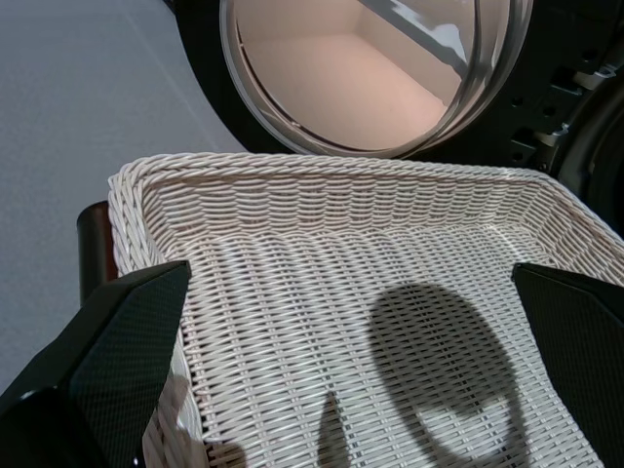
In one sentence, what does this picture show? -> It shows an empty white woven basket between two dark gripper fingers, with an open round appliance door behind it.
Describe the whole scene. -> An empty white woven basket sits in front of an open round appliance door with a clear centre and a black surround. Two dark gripper fingers reach in from the left and right edges, and shadows fall across the inside of the basket. A plain grey surface fills the upper left.
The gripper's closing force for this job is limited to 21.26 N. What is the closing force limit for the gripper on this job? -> The closing force limit is 21.26 N.
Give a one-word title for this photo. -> Laundry
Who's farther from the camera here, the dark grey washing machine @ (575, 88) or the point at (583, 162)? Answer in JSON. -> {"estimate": "point at (583, 162)"}
